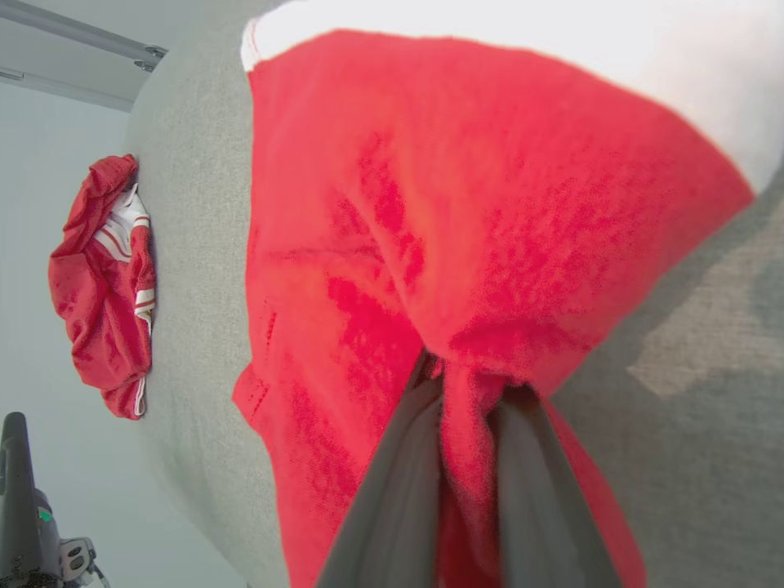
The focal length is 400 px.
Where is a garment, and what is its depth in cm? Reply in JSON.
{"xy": [102, 268], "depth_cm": 37.5}
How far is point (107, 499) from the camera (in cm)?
71.6
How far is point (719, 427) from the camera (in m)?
0.10
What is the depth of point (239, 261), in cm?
24.7
